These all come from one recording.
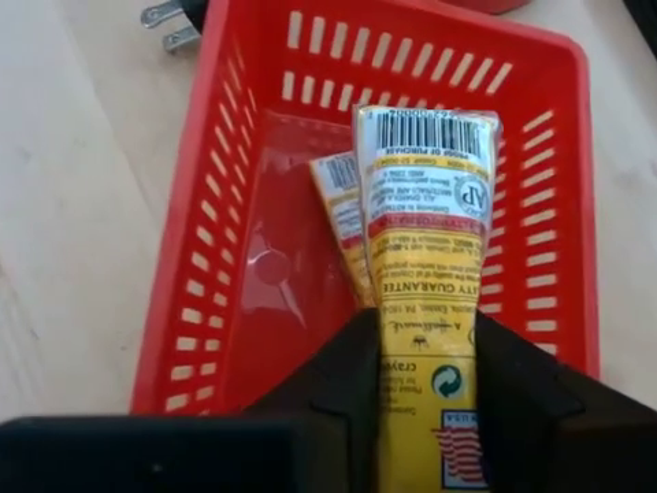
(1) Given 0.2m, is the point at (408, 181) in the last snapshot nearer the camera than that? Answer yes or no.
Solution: yes
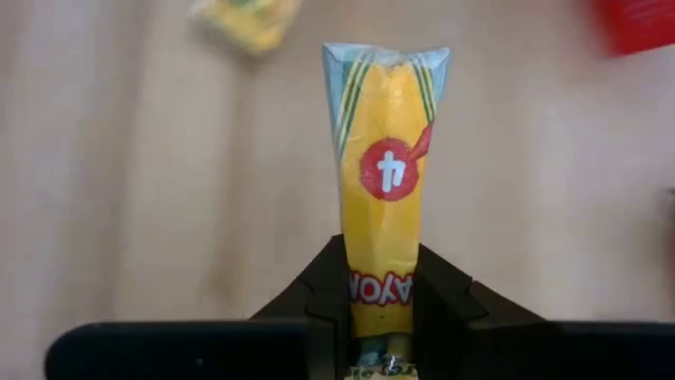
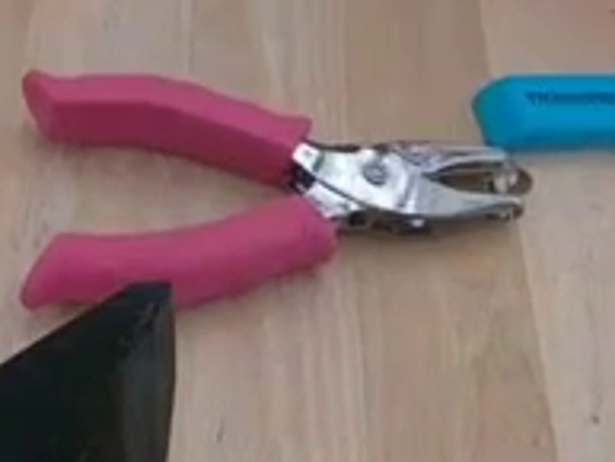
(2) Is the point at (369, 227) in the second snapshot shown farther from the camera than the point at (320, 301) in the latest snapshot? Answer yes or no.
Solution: no
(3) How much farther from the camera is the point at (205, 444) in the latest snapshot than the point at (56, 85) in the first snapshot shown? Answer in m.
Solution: 0.067m
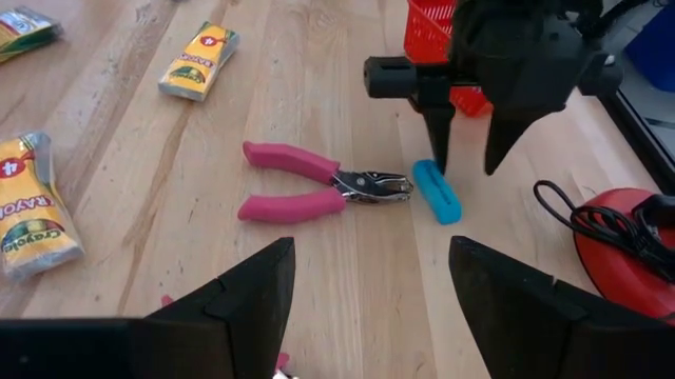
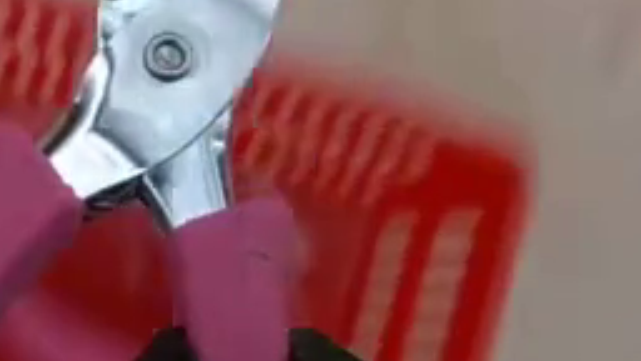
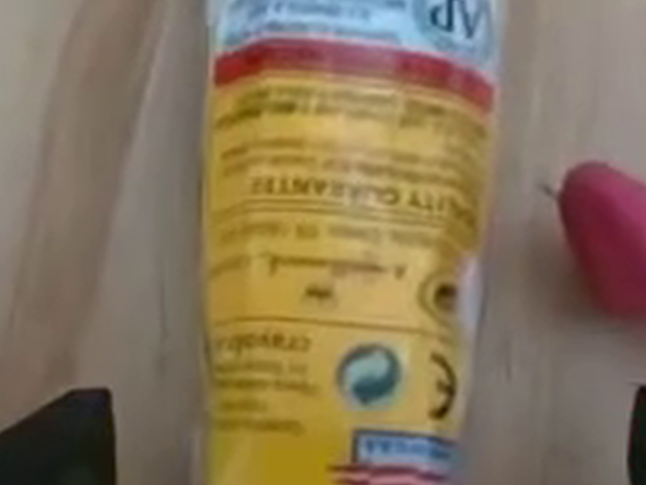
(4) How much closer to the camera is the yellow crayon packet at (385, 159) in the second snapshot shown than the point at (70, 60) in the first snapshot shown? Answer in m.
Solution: 0.096m
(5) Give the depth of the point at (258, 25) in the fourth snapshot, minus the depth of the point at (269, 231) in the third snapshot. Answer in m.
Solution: 0.125m
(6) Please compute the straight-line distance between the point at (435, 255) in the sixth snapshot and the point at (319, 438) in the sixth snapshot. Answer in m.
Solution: 0.020m
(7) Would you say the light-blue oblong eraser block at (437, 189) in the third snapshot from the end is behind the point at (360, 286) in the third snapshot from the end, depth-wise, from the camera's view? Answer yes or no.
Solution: yes
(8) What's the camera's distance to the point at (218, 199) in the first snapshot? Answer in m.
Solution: 0.129m
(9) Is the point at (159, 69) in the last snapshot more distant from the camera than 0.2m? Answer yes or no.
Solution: no
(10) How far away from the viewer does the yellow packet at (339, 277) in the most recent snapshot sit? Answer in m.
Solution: 0.094m
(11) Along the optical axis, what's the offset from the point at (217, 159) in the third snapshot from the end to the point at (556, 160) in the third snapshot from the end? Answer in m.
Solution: 0.093m
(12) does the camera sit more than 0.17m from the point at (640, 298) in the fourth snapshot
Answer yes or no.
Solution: yes
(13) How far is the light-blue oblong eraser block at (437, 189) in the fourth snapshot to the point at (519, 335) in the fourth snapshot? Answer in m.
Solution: 0.214m
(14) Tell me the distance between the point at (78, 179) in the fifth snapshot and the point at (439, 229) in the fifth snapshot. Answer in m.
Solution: 0.124m
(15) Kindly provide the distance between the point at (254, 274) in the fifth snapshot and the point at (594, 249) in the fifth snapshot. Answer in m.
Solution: 0.207m
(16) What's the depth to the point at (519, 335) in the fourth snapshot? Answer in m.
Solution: 0.072m
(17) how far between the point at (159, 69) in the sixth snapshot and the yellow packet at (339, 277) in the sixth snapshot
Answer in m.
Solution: 0.041m
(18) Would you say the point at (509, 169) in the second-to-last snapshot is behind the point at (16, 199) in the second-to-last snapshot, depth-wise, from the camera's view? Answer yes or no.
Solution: yes
